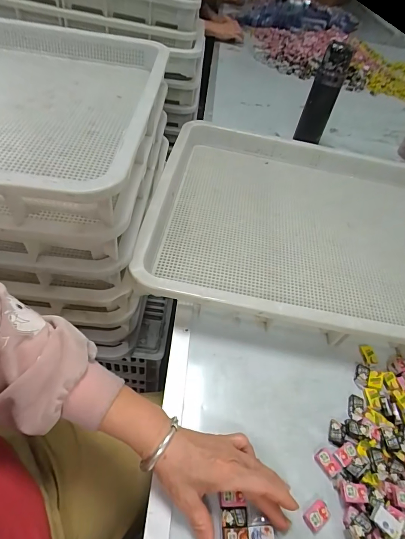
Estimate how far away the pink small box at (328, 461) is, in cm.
37.0
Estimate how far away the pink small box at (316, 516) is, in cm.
33.8
